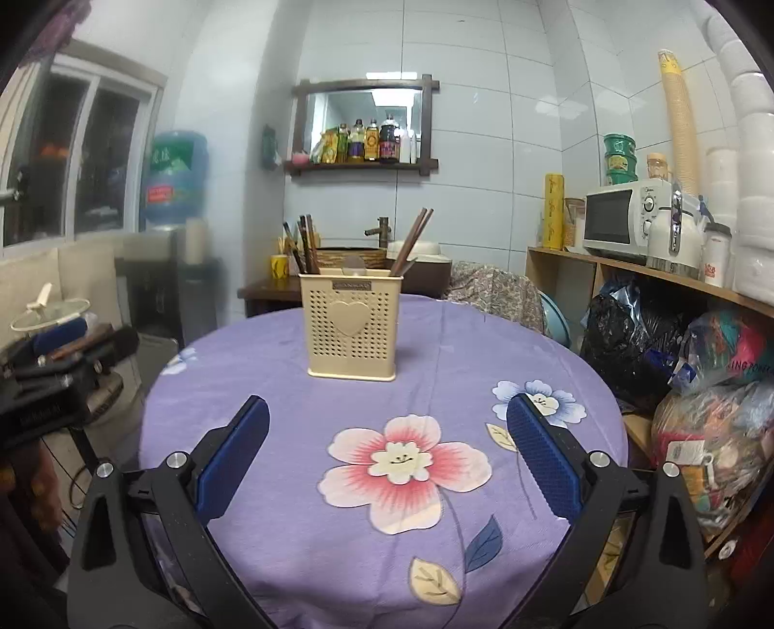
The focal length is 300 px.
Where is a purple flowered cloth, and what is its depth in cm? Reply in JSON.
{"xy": [385, 505], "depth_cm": 21.5}
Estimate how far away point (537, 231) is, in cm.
137.4
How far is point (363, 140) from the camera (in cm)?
125.7
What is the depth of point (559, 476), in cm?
6.6
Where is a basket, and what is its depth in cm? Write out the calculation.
Position in the image: (350, 313)
Edge pixels: (305, 320), (395, 326)
Size in the image = sqrt((395 - 305)^2 + (326 - 320)^2) = 90 px
Actual size ≈ 13.2 cm
Depth = focal length * actual size / size in the image = 300 * 13.2 / 90 = 44.0 cm
